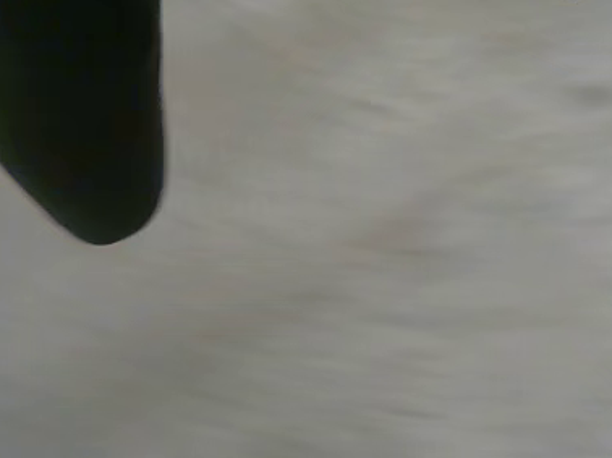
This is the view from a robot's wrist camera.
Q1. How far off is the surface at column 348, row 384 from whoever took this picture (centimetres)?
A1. Estimated at 62.3 cm.

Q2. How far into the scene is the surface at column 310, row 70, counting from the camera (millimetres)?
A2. Depth: 876 mm.

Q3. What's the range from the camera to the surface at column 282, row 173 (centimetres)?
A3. It's about 77.3 cm away.

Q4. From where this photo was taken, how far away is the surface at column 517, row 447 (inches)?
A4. It's about 22.9 in away.

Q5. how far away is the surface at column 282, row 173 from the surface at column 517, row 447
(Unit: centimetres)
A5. Around 39.9 cm, point to point.

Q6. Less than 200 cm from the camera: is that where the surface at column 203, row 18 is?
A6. Yep

